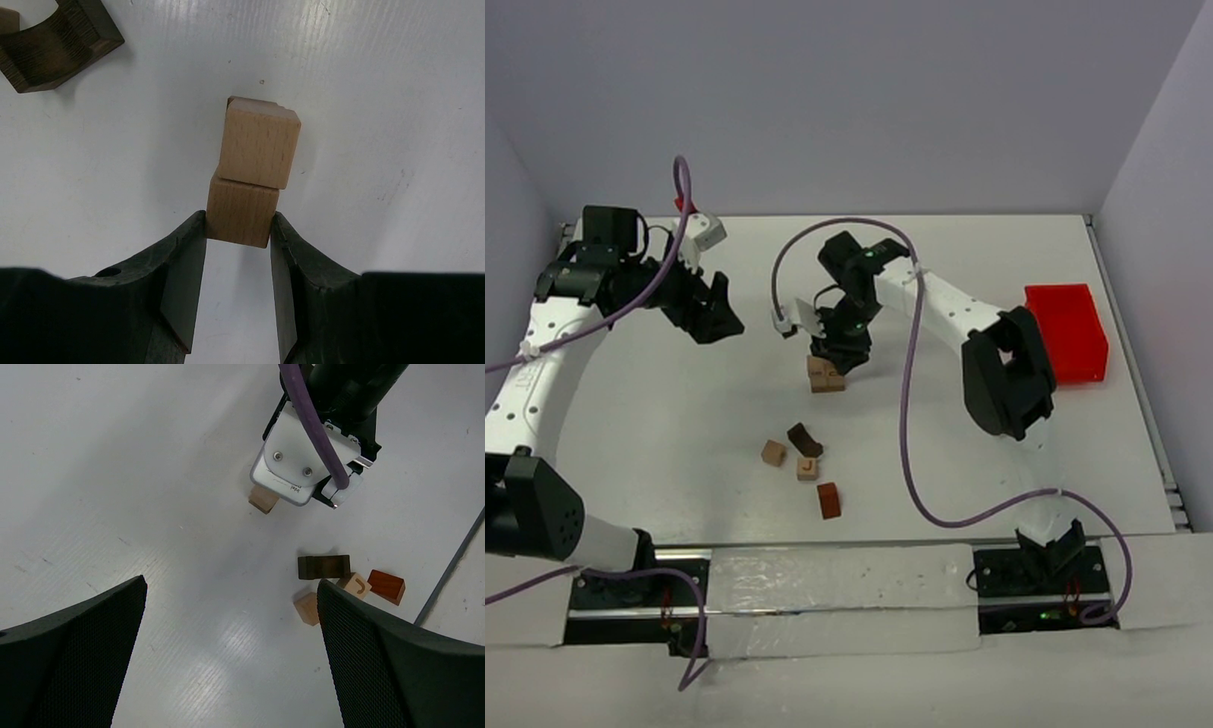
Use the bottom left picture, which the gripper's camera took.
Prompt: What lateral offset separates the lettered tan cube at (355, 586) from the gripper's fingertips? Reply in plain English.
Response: The side-to-side move that centers the gripper on the lettered tan cube at (355, 586) is 5.9 in to the right.

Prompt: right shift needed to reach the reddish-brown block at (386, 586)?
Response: Yes.

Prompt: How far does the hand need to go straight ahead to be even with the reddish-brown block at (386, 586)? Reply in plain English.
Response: The remaining forward travel before the fingers are even with the reddish-brown block at (386, 586) is 5.3 in.

